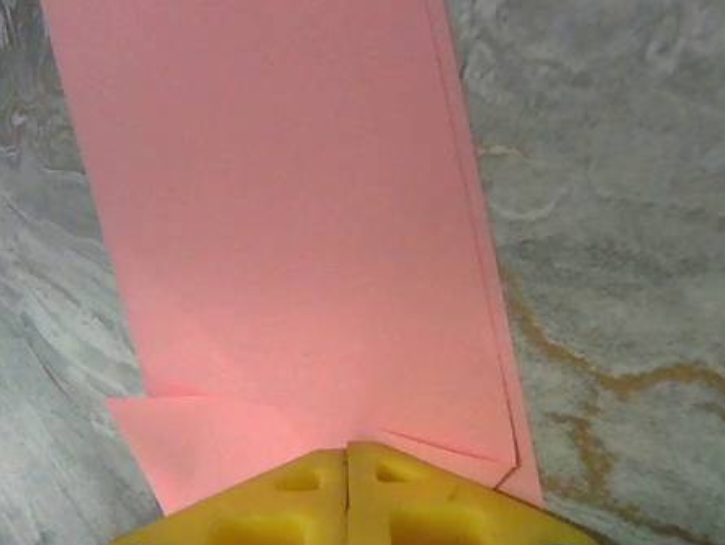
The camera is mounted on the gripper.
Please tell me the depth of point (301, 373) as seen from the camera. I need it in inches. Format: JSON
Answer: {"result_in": 3.9}
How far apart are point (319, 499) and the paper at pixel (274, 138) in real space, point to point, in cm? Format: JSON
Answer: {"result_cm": 4.8}
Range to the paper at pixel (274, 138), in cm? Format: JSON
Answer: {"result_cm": 8.9}
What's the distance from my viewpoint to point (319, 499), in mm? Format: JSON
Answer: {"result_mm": 75}
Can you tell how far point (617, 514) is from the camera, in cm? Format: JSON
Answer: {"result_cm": 6.7}
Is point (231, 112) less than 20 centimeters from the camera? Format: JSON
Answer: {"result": true}
